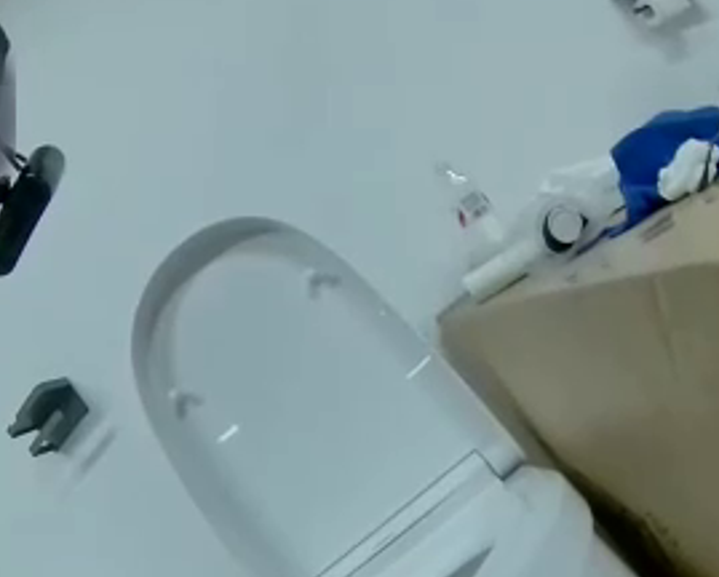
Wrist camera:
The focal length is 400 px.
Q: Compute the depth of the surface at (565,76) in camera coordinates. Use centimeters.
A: 80.6
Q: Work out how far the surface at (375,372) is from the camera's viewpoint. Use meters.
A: 0.533
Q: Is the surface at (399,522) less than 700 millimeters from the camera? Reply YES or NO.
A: YES.
